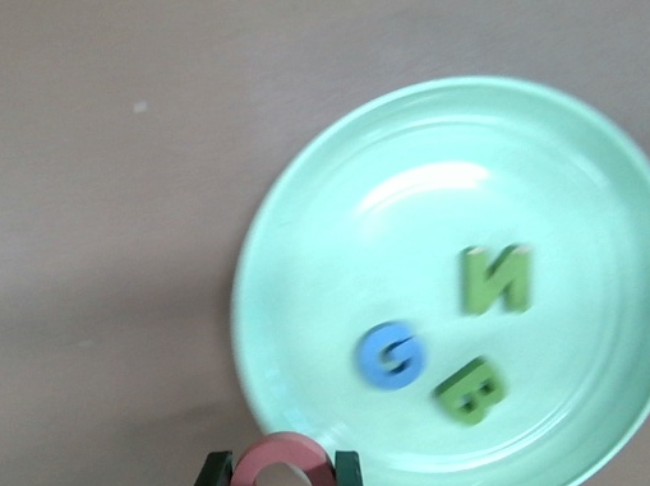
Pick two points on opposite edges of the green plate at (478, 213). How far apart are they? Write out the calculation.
Physical size ≈ 19.5 cm
Edges: (281, 176), (649, 410)
Apparent size = √((649 − 281)² + (410 − 176)²) = 436 px
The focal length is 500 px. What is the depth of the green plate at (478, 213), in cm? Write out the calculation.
Depth = focal length × physical size / apparent size = 500 × 19.5 / 436 = 22.4 cm
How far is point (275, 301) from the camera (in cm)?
22.1
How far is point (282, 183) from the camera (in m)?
0.197
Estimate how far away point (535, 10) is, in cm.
21.7
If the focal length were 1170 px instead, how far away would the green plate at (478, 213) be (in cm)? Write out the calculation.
Depth = focal length × physical size / apparent size = 1170 × 19.5 / 436 = 52.3 cm
